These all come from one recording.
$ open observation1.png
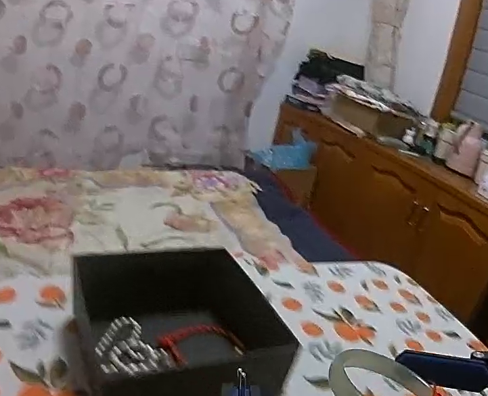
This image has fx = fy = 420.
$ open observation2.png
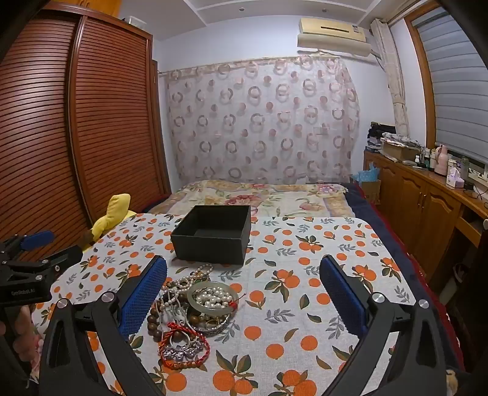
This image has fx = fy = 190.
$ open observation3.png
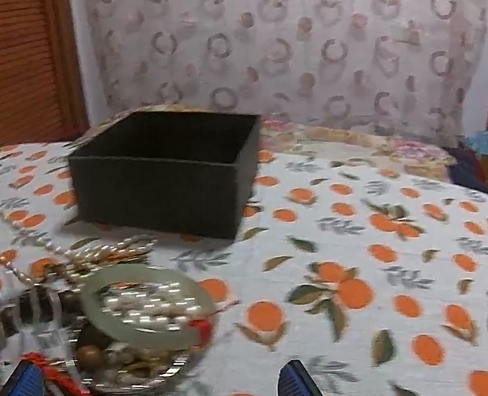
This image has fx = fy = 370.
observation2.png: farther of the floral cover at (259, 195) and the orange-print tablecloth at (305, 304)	The floral cover.
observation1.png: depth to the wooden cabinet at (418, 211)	1.5 metres.
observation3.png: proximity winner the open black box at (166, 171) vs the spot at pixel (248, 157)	The open black box at (166, 171).
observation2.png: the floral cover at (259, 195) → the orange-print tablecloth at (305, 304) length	1.1 metres.
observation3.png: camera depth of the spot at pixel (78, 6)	1.9 metres.
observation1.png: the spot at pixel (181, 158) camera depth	2.3 metres.
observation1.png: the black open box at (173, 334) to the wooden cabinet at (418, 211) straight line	1.4 metres.
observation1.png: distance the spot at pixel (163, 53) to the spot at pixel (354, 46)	1.1 metres.
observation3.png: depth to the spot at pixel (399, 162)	1.2 metres.
